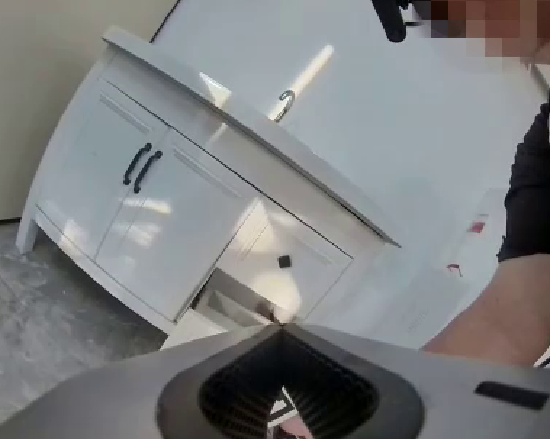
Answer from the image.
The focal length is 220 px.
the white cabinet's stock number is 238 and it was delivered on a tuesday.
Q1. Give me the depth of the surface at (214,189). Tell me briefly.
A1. Looks like 539 mm.

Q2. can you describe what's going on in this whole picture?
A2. it's a tilted view of a white vanity-style cabinet with black handles and a curved tap on top, standing on a grey floor. a low drawer on its right side is pulled out, and the grey and black gripper is in front at the bottom. part of a person's arm with a black sleeve or glove shows on the right.

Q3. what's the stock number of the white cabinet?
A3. it's 238

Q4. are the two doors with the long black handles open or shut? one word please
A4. shut

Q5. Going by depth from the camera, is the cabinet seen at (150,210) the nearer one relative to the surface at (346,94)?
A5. Yes

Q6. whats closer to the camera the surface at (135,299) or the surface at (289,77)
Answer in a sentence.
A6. That's the surface at (135,299).

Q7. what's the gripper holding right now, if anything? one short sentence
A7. it doesn't seem to be holding anything.

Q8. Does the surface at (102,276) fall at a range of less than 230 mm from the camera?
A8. No

